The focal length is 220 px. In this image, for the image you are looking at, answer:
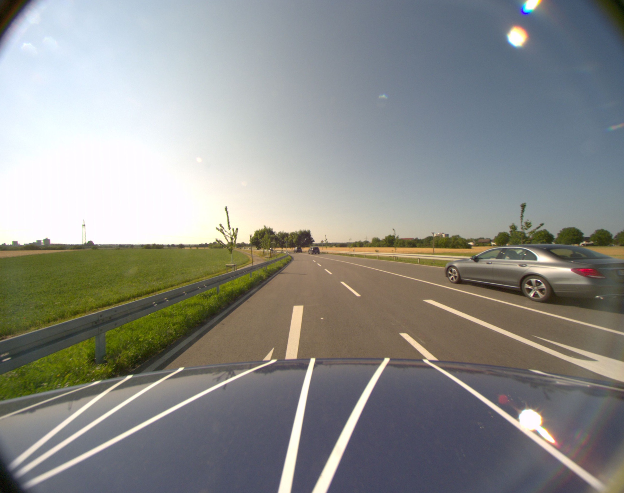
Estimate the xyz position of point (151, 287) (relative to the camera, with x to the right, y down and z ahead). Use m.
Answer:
(-14.61, 3.44, 19.76)

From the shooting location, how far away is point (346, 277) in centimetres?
1185

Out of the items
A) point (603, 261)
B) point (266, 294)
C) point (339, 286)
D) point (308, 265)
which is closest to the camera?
point (603, 261)

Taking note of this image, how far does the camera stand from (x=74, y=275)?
2650cm

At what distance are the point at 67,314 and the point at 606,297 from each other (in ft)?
69.1

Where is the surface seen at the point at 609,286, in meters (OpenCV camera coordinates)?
(5.63, 0.70, 4.16)

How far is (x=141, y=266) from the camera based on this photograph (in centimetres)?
3889

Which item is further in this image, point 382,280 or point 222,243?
point 222,243

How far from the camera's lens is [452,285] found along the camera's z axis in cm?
883

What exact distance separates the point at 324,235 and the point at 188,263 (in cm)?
3033

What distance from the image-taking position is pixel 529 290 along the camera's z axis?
220 inches

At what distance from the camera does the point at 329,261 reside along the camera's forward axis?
24.5 m

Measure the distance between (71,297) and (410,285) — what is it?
23.2 metres

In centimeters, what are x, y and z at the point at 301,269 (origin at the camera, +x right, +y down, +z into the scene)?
(-96, 161, 1715)

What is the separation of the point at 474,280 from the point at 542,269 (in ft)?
7.13

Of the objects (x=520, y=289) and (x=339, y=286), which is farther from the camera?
(x=339, y=286)

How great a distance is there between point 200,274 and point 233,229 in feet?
51.8

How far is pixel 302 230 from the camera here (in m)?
79.8

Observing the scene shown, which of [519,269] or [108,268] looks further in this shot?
[108,268]

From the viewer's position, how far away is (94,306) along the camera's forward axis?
13.8m

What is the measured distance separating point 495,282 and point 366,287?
4171 millimetres

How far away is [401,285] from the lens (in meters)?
9.13

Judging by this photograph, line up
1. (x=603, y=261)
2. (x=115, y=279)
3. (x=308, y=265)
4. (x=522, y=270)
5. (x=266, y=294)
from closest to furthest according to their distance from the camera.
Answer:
(x=603, y=261), (x=522, y=270), (x=266, y=294), (x=308, y=265), (x=115, y=279)
